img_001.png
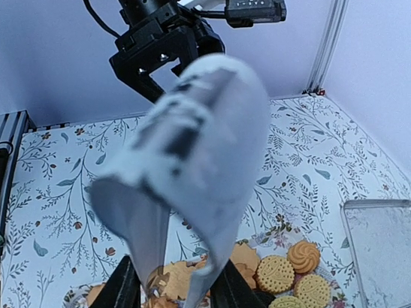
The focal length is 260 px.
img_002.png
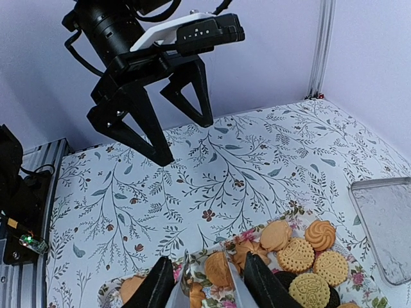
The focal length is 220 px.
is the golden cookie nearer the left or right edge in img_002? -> right
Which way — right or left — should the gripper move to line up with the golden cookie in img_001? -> right
